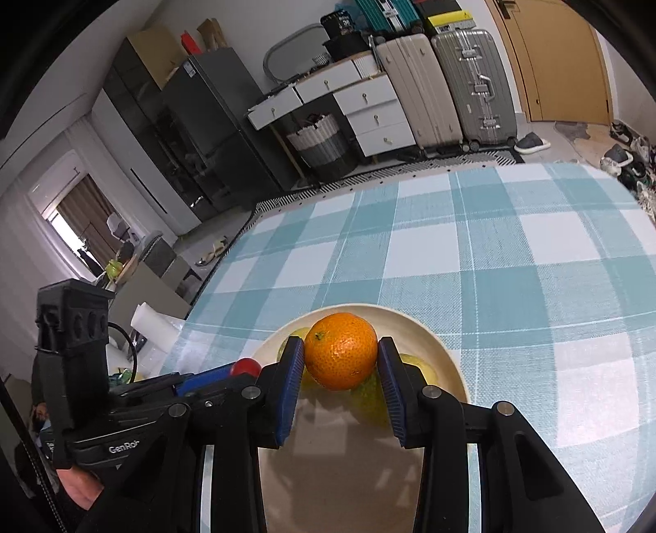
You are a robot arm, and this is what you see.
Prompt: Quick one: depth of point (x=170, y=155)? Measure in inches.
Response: 73.6 in

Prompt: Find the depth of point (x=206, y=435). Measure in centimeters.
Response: 6.1 cm

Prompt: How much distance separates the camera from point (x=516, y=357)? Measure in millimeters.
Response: 140 mm

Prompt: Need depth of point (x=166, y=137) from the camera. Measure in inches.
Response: 66.7 in

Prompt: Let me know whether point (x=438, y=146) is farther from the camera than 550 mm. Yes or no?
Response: yes

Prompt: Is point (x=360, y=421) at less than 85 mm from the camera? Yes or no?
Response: no

